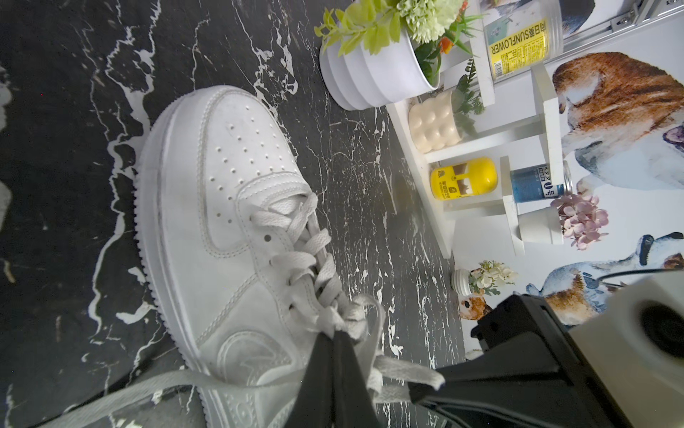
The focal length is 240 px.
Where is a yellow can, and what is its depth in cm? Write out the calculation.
Location: (469, 179)
Edges: (460, 164), (468, 196)
Span in the image = √((468 − 460)² + (196 − 164)²) = 33 px
Real span ≈ 6.5 cm
Depth = focal length × real span / span in the image = 240 × 6.5 / 33 = 47.3 cm
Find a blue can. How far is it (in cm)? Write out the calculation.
Location: (530, 180)
Edges: (539, 165), (544, 198)
Span in the image = √((544 − 539)² + (198 − 165)²) = 33 px
Real span ≈ 5.9 cm
Depth = focal length × real span / span in the image = 240 × 5.9 / 33 = 42.9 cm
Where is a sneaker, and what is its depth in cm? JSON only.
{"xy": [248, 293], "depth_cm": 12.8}
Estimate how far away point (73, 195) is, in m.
0.125
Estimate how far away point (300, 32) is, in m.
0.284
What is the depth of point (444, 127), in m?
0.448
